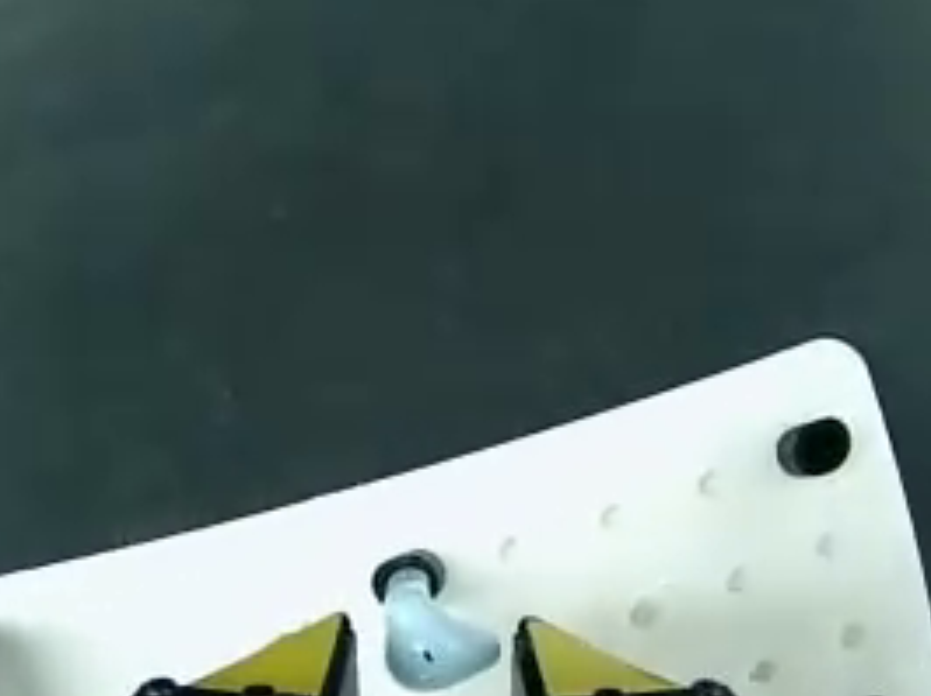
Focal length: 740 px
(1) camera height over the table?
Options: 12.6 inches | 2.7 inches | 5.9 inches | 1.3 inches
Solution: 5.9 inches
